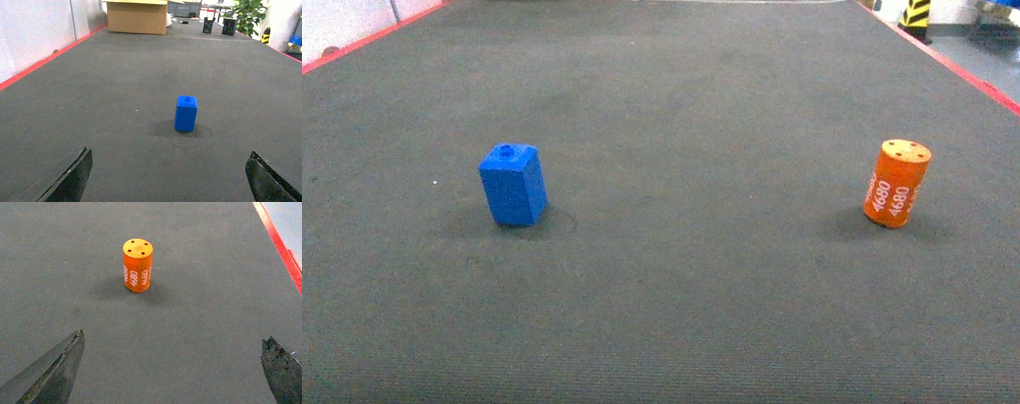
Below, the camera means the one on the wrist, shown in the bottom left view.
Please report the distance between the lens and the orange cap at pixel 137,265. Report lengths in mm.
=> 313 millimeters.
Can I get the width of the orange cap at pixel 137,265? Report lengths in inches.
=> 1.7 inches.
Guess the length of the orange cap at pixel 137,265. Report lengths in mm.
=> 89 millimeters.
